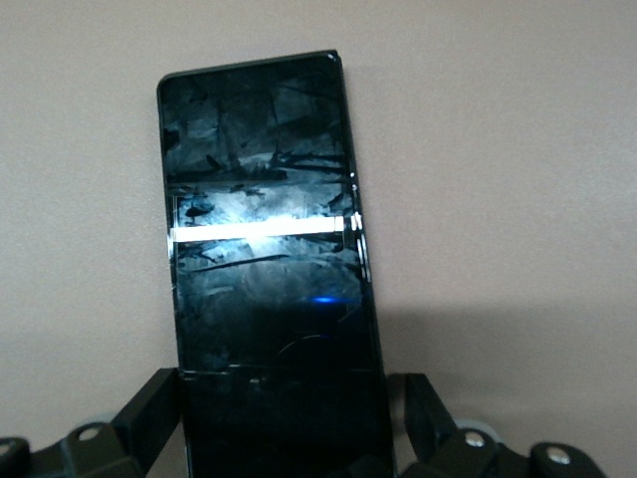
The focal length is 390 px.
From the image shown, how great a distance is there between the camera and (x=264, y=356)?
13.4cm

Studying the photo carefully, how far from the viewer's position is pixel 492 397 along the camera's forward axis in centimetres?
14.5

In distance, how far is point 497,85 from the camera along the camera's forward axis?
15.6cm

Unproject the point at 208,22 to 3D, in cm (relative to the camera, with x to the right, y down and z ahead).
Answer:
(-4.8, -9.2, 16.2)

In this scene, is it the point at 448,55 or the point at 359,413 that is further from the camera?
the point at 448,55

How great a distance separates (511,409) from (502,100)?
0.122 meters

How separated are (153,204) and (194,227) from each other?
0.028m

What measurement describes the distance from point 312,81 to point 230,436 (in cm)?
13.1

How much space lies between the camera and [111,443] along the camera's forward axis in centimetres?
10.2

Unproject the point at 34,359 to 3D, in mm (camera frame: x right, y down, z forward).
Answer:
(-114, 47, 151)

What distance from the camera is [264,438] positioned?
0.435ft

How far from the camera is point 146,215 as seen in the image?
0.155 m

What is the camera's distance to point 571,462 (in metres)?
0.093

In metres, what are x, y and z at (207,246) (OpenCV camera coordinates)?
(-0.041, 0.002, 0.139)

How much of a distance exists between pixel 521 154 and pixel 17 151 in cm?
20.6

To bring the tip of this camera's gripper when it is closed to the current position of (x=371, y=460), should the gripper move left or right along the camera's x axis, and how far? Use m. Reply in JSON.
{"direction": "right", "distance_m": 0.028}

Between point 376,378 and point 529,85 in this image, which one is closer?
point 376,378

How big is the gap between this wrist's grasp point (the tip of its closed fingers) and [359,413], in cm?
4.1

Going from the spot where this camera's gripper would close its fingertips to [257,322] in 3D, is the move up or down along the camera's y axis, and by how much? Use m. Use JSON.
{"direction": "up", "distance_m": 0.031}

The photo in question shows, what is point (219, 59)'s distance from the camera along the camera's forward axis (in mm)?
160

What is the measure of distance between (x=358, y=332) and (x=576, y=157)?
0.112 meters

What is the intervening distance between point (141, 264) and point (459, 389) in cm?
13.3

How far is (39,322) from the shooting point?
152 millimetres

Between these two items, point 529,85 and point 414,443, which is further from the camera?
point 529,85

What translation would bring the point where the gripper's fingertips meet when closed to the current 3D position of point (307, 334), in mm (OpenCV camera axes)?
(6, -27, -30)
